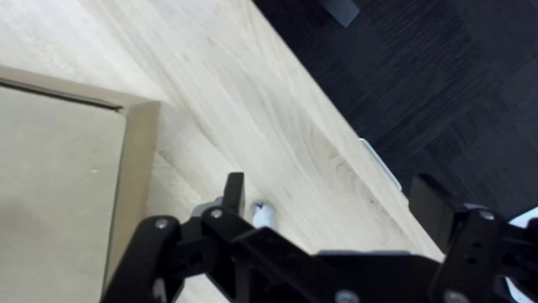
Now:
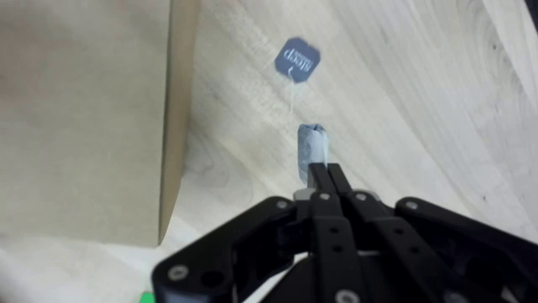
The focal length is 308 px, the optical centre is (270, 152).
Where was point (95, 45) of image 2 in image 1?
[58, 233]
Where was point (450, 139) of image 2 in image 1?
hidden
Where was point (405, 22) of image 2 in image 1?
[301, 187]
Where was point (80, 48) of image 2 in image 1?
[47, 235]
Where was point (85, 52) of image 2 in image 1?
[50, 238]
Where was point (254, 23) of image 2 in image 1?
[189, 188]
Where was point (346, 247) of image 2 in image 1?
on the gripper
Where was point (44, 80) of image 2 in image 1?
[17, 256]
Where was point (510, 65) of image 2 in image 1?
[386, 215]
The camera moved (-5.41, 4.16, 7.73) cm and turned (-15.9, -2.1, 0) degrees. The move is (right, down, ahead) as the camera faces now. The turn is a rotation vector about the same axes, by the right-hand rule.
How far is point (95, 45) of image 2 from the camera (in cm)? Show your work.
In image 1: (58, 233)
Lens distortion: small
Corrected for the turn = (58, 233) rotated by (15.9, 2.1, 0) degrees = (81, 145)
Parallax in y = 145 - 45 = 100 px
Pixels from centre = 145 - 152 = -7 px
Depth = (focal length × move down - pixels from centre × move ahead) / parallax = (308 × 4.16 - (-7) × 7.73) / 100 = (1281.28 - (-54.11)) / 100 = 1335.39 / 100 = 13.4 cm
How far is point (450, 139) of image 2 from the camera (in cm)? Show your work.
In image 1: hidden, so can't triangulate
Depth by eye ≈ 26.2 cm
